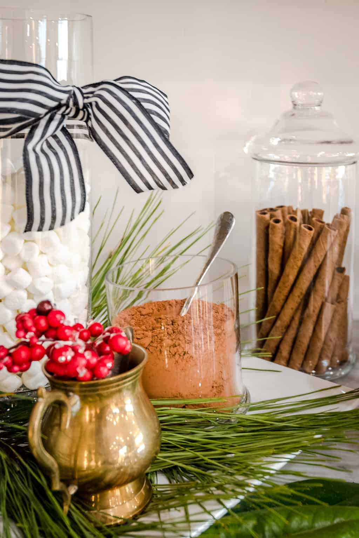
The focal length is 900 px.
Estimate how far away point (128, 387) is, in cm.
52.7
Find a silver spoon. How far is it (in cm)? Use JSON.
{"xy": [213, 253], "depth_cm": 68.1}
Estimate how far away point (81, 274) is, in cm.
63.6
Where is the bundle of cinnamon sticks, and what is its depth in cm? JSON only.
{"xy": [302, 288], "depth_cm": 77.6}
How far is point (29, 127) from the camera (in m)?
0.589
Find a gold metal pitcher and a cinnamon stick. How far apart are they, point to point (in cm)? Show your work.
Gold metal pitcher: pixel (97, 441), depth ~ 51.4 cm
Cinnamon stick: pixel (315, 304), depth ~ 77.9 cm
Offset across the image ~ 17.7 cm
Depth offset = 77.9 - 51.4 = 26.5 cm
Total distance = sqrt(offset across the image**2 + depth offset**2) = sqrt(17.7**2 + 26.5**2) = 31.9 cm
